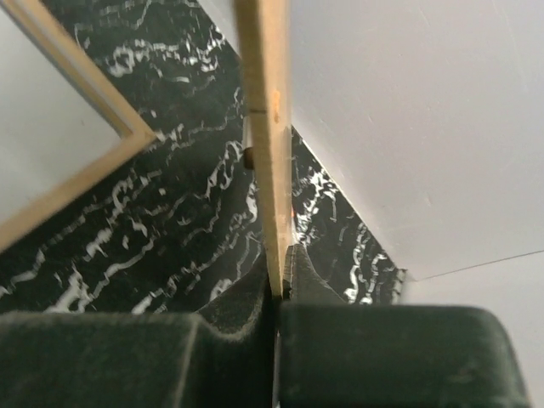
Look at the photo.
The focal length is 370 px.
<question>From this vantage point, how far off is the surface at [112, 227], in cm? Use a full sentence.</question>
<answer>Along the camera's viewing axis, the surface at [112, 227] is 35.3 cm out.</answer>
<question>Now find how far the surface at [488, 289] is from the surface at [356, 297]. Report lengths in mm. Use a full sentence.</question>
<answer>The vector from the surface at [356, 297] to the surface at [488, 289] has a length of 228 mm.</answer>
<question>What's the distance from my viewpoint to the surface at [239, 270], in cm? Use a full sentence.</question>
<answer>The surface at [239, 270] is at a depth of 43.5 cm.</answer>
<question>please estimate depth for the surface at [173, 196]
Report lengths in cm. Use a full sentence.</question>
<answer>The camera is separated from the surface at [173, 196] by 40.7 cm.</answer>
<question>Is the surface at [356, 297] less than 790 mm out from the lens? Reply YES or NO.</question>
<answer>YES</answer>
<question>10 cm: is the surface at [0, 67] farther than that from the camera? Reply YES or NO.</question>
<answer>YES</answer>
